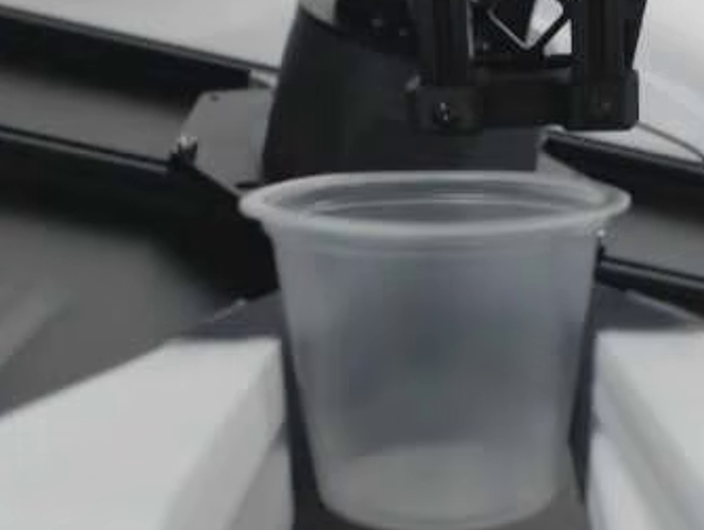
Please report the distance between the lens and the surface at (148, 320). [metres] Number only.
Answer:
0.500
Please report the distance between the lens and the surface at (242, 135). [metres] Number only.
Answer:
0.609
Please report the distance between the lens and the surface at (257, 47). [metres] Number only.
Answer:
0.831
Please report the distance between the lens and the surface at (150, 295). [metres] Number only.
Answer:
0.517
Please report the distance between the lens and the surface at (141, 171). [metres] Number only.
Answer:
0.576
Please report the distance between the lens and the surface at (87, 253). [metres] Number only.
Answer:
0.535
